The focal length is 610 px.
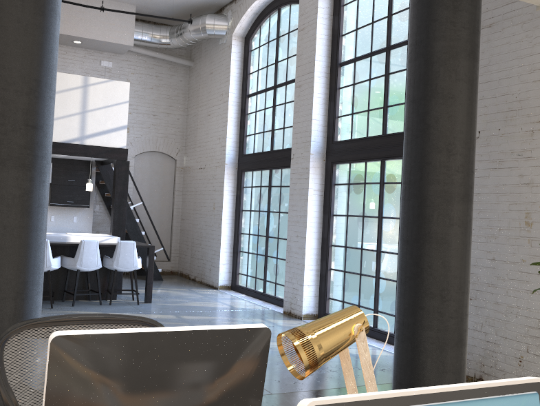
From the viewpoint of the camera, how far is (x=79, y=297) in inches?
359

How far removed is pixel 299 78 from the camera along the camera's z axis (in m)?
9.00

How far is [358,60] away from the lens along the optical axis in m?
8.25

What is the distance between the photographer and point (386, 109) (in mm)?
7644

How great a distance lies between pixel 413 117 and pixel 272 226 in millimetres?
5819

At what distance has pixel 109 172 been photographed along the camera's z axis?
11628 mm

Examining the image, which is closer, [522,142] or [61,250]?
[522,142]

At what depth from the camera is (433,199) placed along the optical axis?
14.6 ft

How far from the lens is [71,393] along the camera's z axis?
1197mm

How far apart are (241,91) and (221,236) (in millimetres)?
2748

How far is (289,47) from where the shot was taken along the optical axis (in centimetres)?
999

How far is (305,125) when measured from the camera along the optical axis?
8.79 meters

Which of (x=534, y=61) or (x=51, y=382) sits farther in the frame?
(x=534, y=61)

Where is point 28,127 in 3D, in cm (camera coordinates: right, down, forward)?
(-124, -39, 310)

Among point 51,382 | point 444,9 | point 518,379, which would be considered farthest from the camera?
point 444,9

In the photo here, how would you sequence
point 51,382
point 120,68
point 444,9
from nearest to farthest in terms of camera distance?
point 51,382 < point 444,9 < point 120,68

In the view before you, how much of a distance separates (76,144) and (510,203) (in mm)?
6703

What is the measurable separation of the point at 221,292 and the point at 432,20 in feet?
24.1

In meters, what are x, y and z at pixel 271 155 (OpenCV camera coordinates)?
(0.02, -0.80, 10.23)

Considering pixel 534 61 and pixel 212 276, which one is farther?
pixel 212 276

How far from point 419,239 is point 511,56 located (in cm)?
224

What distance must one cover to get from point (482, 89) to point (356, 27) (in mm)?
2901

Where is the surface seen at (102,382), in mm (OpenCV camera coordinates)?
(-335, 358, 1215)
